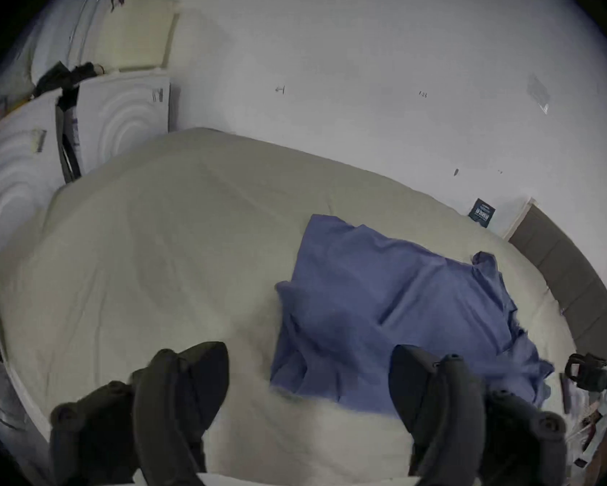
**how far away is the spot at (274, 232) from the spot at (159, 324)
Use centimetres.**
22.9 centimetres

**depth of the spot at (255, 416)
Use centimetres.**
14.2 centimetres

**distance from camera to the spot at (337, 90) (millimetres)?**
778 millimetres

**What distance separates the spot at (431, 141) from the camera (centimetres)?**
80.6 centimetres

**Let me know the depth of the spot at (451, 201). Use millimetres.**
945 millimetres

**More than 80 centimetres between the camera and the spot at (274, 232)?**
no

